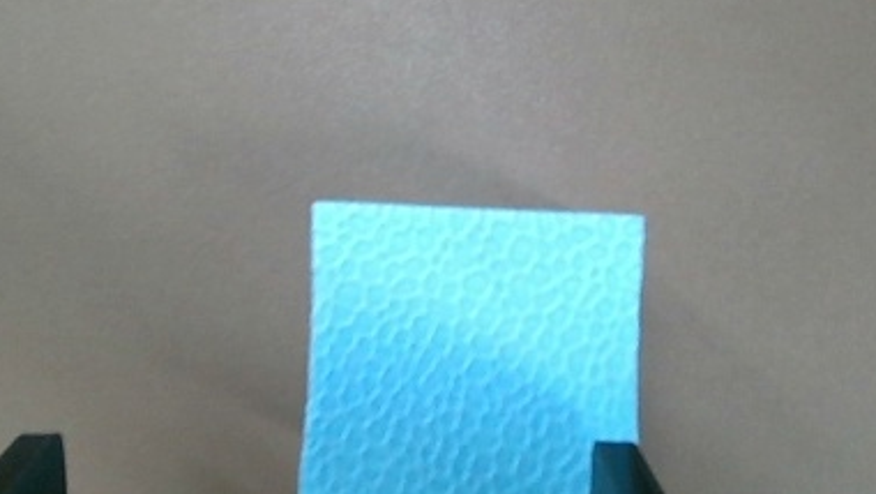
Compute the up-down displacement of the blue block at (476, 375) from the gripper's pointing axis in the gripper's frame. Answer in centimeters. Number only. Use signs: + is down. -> -2.1
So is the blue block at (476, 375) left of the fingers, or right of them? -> right
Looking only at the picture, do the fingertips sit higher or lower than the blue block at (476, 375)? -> lower
